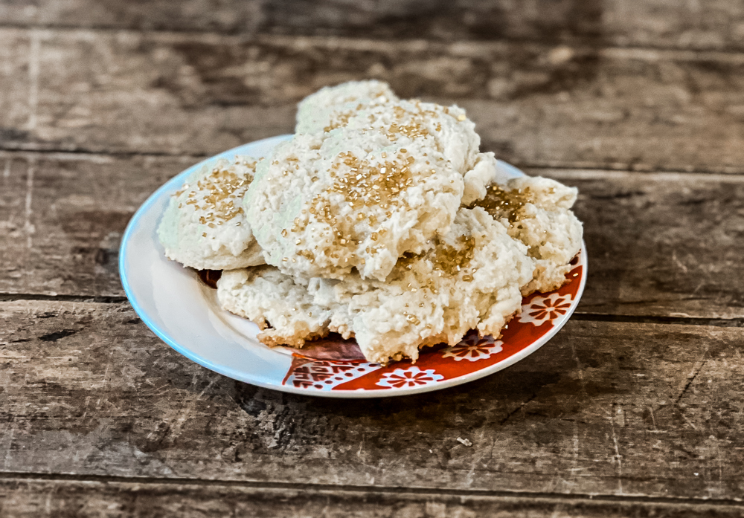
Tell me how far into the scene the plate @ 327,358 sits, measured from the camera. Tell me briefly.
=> The plate @ 327,358 lies at roughly 40.8 cm from the camera.
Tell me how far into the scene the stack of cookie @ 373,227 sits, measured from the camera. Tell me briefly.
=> The stack of cookie @ 373,227 lies at roughly 39.6 cm from the camera.
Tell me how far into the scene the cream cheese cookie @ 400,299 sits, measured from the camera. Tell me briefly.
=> The cream cheese cookie @ 400,299 lies at roughly 39.9 cm from the camera.
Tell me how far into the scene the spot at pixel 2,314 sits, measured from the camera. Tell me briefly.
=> The spot at pixel 2,314 lies at roughly 46.1 cm from the camera.
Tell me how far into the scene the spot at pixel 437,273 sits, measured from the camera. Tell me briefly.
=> The spot at pixel 437,273 lies at roughly 40.6 cm from the camera.
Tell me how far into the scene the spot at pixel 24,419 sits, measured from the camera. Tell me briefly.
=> The spot at pixel 24,419 lies at roughly 41.4 cm from the camera.
